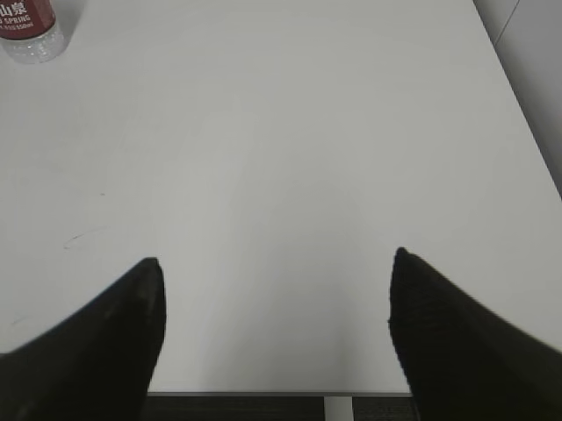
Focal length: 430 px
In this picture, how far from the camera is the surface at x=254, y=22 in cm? 54.0
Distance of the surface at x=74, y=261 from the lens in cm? 34.7
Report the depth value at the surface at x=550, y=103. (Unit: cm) 49.7
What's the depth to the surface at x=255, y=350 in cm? 31.7
